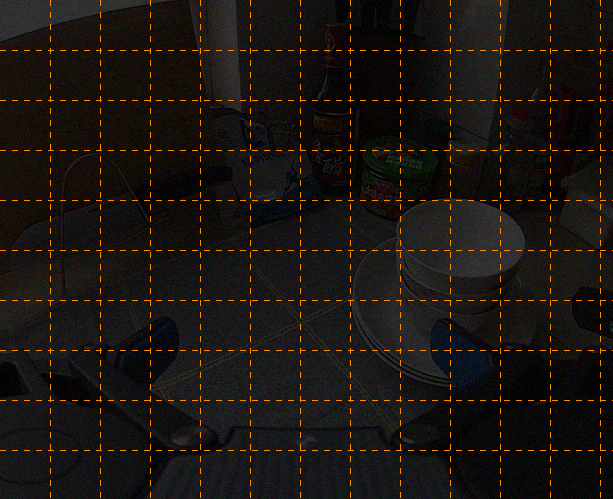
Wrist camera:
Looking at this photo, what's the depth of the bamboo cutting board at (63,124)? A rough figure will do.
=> About 35 cm.
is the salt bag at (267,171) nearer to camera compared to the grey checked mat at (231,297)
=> no
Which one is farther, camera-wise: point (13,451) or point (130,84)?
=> Point (130,84) is the more distant one.
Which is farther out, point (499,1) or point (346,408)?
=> Point (499,1) is deeper.
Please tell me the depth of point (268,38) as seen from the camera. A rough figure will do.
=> Around 49 cm.
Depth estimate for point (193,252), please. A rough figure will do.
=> Maybe 46 cm.
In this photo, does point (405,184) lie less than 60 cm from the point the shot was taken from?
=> yes
